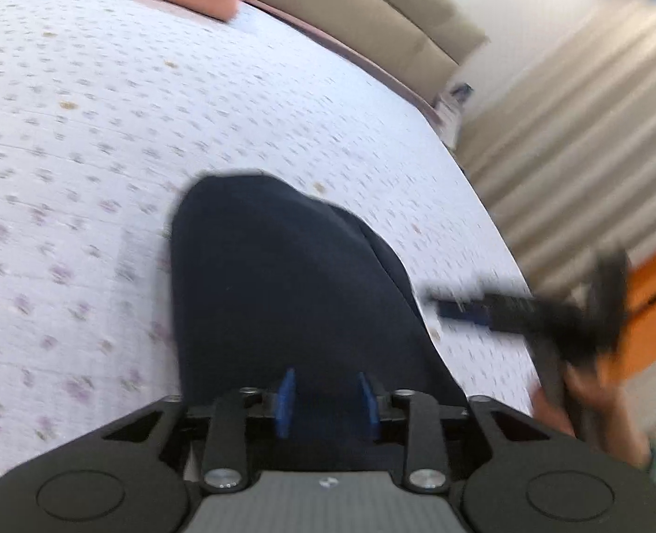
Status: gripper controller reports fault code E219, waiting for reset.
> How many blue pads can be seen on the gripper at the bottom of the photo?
Two
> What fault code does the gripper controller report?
E219
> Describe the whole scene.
A black gripper is holding or touching a dark cloth item on a bed covered with a white, flower-patterned sheet. On the right, a hand holds another dark device, blurred, in front of a beige curtain. A beige padded headboard is at the top of the view.
> Please tell me the depth of the spot at (x=593, y=182) as seen from the camera. Measure in feet.
4.2
> I'd like the distance from the camera to the flowered bedspread at (x=71, y=171). Measure in feet.
0.8
> Please tell me the depth of the spot at (x=82, y=291) as seen from the camera. Measure in feet.
0.7
> Range to the spot at (x=584, y=124)? Measure in feet.
4.3
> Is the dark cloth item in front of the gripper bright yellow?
No
